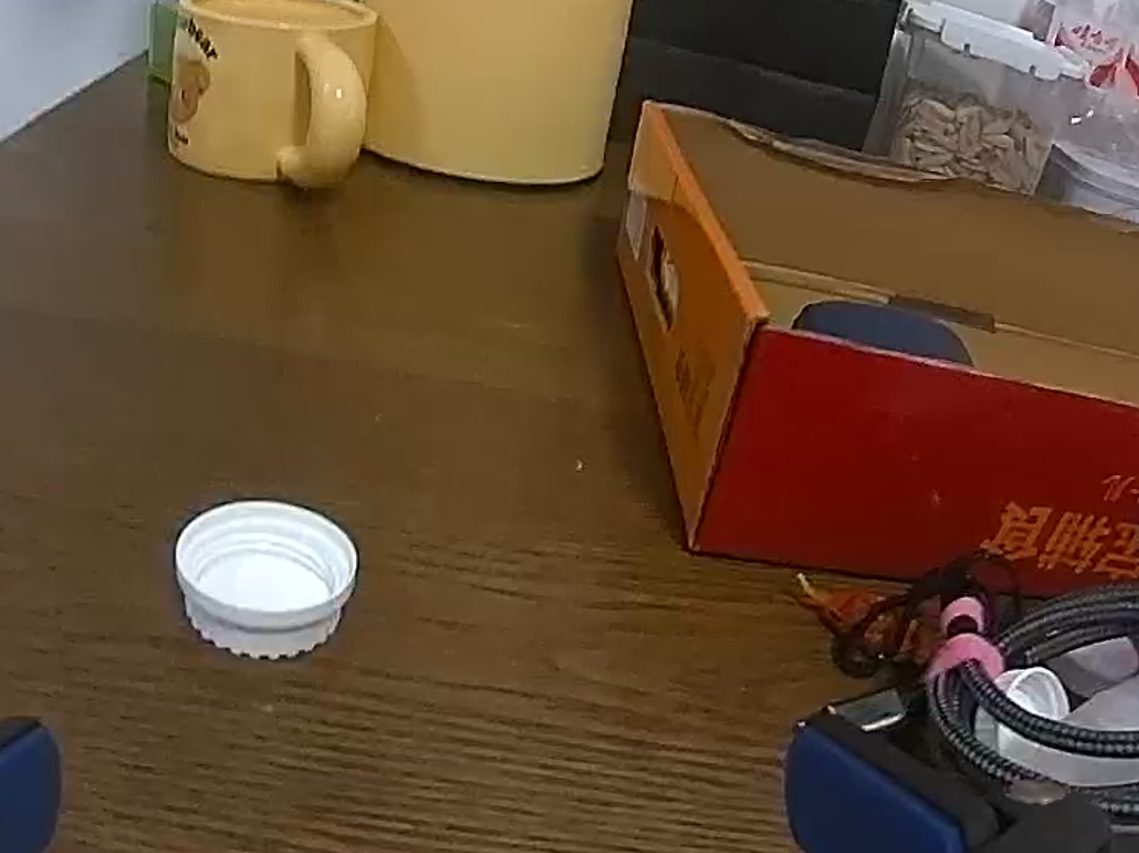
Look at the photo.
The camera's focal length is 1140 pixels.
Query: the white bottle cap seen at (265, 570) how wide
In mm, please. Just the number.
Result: 41
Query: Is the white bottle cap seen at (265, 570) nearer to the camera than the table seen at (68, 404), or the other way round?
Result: white bottle cap
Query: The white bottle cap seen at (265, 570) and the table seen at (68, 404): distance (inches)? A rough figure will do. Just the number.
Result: 4
